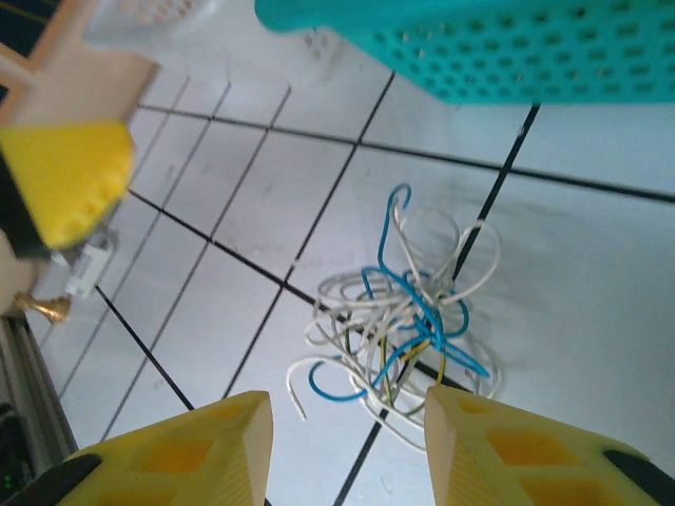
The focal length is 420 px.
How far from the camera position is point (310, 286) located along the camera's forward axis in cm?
24.5

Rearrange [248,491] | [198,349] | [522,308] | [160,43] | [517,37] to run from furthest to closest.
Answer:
[198,349] > [160,43] > [522,308] > [517,37] > [248,491]

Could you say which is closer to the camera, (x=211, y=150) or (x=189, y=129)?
(x=211, y=150)

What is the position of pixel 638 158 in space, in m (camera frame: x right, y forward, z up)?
(0.119, 0.163, 0.039)

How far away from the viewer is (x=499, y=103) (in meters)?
0.210

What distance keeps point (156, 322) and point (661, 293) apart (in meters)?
0.320

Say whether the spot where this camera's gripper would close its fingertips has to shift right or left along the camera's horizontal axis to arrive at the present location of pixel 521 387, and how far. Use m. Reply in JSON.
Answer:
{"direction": "right", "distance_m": 0.069}

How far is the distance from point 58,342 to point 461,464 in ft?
1.576

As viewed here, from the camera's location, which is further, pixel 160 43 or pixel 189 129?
pixel 189 129

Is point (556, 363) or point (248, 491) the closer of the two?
point (248, 491)

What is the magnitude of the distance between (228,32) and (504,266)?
194 millimetres

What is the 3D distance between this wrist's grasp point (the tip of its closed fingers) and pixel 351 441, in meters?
0.114

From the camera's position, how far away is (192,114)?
0.429 m

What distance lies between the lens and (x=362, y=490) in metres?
0.183

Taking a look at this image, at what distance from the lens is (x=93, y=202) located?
188 millimetres

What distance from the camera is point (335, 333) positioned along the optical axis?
0.706 ft

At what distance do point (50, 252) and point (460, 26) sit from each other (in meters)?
0.197

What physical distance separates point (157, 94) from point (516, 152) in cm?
46.4

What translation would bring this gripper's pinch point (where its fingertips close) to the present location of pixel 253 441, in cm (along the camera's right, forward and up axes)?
(-1.8, -1.5, 0.0)

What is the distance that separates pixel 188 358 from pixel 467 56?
0.821 ft

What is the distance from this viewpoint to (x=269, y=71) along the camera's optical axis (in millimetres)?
293

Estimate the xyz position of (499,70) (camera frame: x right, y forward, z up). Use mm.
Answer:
(65, 167, 76)

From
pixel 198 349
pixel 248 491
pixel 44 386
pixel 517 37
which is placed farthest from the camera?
pixel 44 386

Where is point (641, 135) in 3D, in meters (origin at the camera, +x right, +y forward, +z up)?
(0.122, 0.166, 0.049)

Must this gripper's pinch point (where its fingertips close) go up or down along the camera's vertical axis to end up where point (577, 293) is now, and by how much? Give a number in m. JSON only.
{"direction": "up", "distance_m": 0.020}

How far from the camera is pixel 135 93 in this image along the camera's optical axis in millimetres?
583

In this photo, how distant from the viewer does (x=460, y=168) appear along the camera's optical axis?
0.212m
